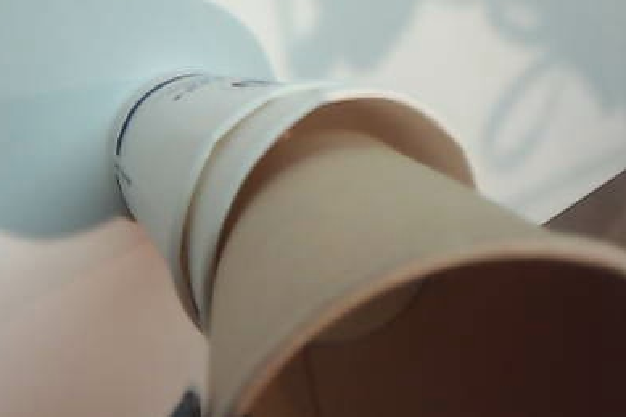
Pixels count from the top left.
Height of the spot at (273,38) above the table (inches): 0.0
